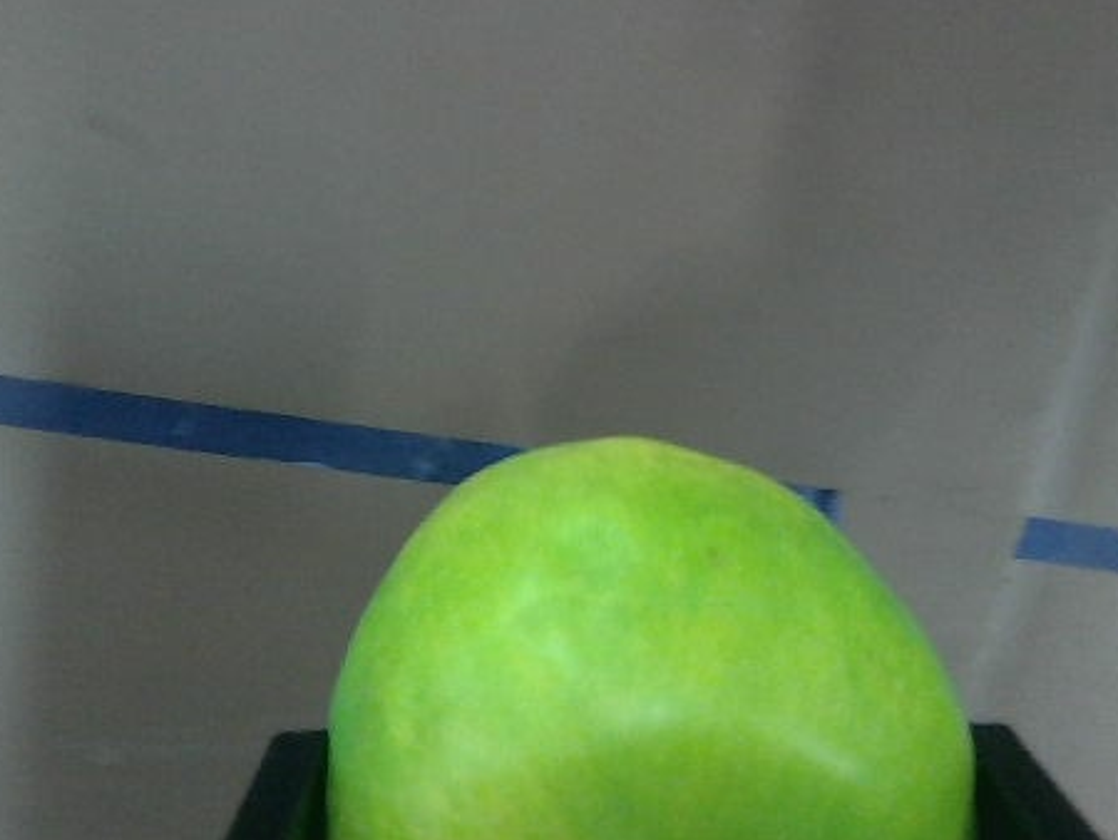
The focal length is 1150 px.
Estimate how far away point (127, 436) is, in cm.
22.9
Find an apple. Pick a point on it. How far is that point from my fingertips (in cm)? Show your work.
Where the fingertips would meet: pixel (635, 766), depth ≈ 16.0 cm
Apple: pixel (642, 714), depth ≈ 14.5 cm
Ahead = object depth - fingertip depth = 14.5 - 16.0 = -1.5 cm
Right of the fingertips ≈ 0.0 cm
Down from the fingertips ≈ -1.2 cm
Distance = sqrt(ahead^2 + right^2 + down^2) = sqrt((-1.5)^2 + 0.0^2 + (-1.2)^2) = 1.9 cm
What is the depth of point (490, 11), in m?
0.22
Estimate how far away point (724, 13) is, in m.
0.23
